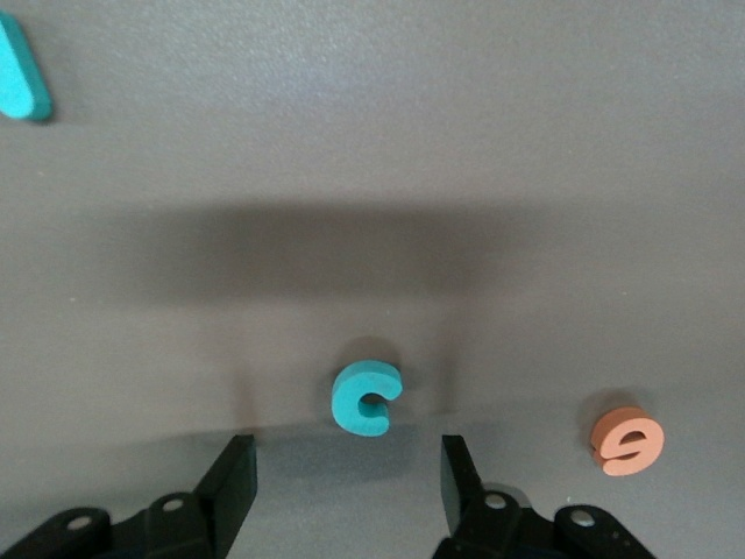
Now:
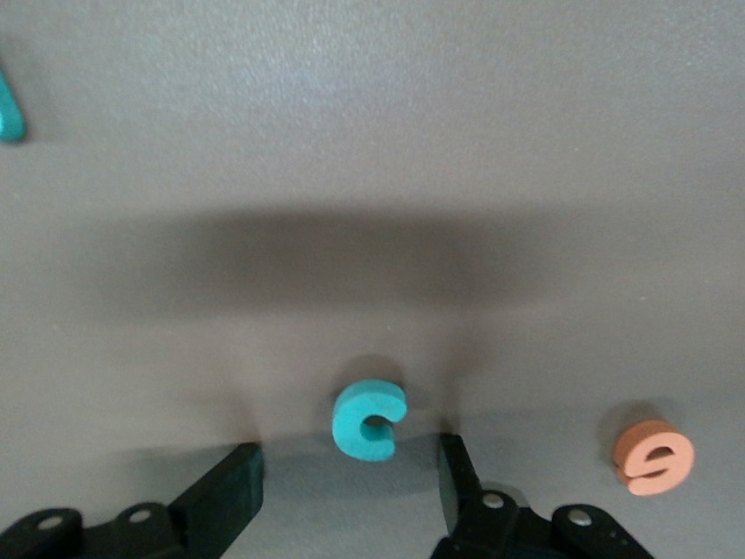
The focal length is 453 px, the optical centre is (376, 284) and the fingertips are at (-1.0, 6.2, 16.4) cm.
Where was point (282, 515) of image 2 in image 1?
[280, 485]
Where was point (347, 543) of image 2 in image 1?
[339, 513]
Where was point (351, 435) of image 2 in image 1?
[349, 411]
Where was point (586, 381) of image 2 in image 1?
[569, 368]
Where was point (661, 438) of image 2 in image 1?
[635, 423]
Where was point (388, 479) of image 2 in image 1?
[381, 453]
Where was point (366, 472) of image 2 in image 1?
[360, 446]
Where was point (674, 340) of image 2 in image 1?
[651, 333]
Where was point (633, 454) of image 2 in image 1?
[609, 438]
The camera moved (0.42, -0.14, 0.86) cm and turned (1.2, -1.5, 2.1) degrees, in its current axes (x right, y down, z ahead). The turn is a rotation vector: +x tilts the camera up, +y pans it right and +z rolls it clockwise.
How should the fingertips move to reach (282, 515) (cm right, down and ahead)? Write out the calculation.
Match in image 1: (280, 485)
Lens distortion: small
Without the rotation = (280, 485) rotated by (-1.2, 1.5, -2.1) degrees = (299, 499)
Shift in x = 299 - 282 = 17 px
Pixels from centre = 299 - 376 = -77 px
Depth = (focal length * move right - pixels from centre * move ahead) / shift = (453 * 0.42 - (-77) * 0.86) / 17 = (190.26 - (-66.22)) / 17 = 256.48 / 17 = 15.1 cm
Right of the camera = (x - centre x) * depth / focal length = (282 - 376) * 15.1 / 453 = -3.1 cm
Down from the camera = (y - centre y) * depth / focal length = (515 - 284) * 15.1 / 453 = 7.7 cm
Offset = (right, down, depth) - fingertips = (-3.1, 7.7, 15.1) - (-1.0, 6.2, 16.4) = (-2.1, 1.5, -1.3) cm
Is that point where the fingertips would close? maybe
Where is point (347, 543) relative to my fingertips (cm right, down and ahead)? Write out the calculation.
Match in image 1: (339, 513)
Lens distortion: small
Without the rotation = (339, 513) rotated by (-1.2, 1.5, -2.1) degrees = (359, 526)
Shift in y = 526 - 543 = -17 px
Pixels from centre = 526 - 284 = 242 px
Depth = (focal length * move down - pixels from centre * move ahead) / shift = (453 * (-0.14) - 242 * 0.86) / (-17) = (-63.42 - 208.12) / (-17) = -271.54 / (-17) = 16.0 cm
Right of the camera = (x - centre x) * depth / focal length = (347 - 376) * 16.0 / 453 = -1.0 cm
Down from the camera = (y - centre y) * depth / focal length = (543 - 284) * 16.0 / 453 = 9.1 cm
Offset = (right, down, depth) - fingertips = (-1.0, 9.1, 16.0) - (-1.0, 6.2, 16.4) = (0.0, 2.9, -0.4) cm
Is that point where the fingertips would close? no
